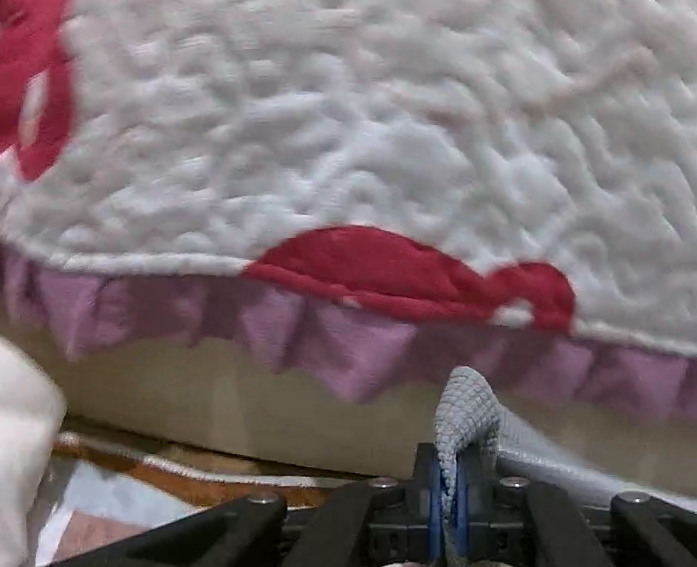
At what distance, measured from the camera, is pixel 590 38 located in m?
0.23

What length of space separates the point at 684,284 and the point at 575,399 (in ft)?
0.31

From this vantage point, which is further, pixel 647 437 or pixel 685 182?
pixel 647 437

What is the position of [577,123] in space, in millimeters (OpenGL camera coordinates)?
(108, 79, -243)

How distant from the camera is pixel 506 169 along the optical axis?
24.9 centimetres

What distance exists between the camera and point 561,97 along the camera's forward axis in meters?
0.24

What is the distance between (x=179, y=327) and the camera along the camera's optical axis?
0.30 meters

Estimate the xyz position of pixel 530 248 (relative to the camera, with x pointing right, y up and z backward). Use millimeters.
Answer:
(91, 18, -267)

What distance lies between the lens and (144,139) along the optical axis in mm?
257

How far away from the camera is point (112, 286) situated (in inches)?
10.83

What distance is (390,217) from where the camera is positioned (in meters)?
0.26

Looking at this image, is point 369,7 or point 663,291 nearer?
point 369,7

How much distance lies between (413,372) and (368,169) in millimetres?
109

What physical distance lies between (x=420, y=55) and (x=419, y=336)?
136 millimetres

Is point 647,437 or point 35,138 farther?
point 647,437

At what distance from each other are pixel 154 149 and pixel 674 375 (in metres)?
0.32

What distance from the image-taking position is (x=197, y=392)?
34.0cm

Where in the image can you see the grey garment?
[465,399]
